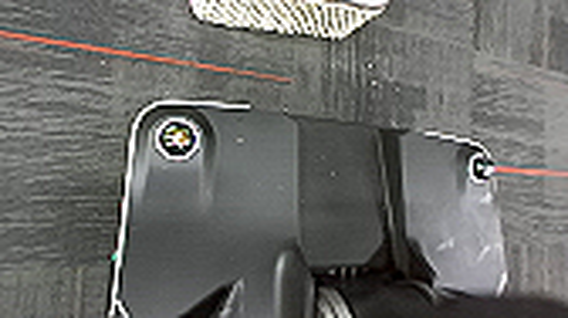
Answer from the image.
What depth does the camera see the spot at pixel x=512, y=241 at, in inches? 40.2
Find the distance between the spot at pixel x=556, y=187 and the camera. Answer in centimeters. 111.6
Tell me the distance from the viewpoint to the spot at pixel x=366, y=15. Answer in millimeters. 672
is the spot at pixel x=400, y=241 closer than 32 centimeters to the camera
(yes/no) no
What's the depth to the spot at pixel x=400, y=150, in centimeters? 53.0
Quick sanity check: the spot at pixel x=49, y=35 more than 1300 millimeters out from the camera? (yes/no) no
